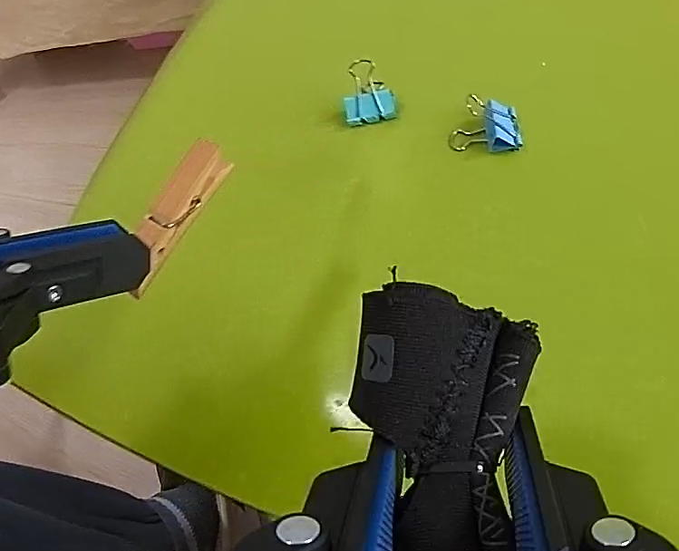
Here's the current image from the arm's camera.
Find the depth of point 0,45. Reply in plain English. Point 0,45 has a depth from the camera of 110.3 cm.
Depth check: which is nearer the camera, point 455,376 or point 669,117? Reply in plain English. Out of point 455,376 and point 669,117, closest to the camera is point 455,376.
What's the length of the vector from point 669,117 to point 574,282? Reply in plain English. Measured point to point, point 669,117 and point 574,282 are 10.6 cm apart.
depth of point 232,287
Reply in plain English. The estimated depth of point 232,287 from the camera is 26.8 cm.
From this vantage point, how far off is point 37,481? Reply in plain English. From the viewpoint of this photo, point 37,481 is 35.6 cm away.
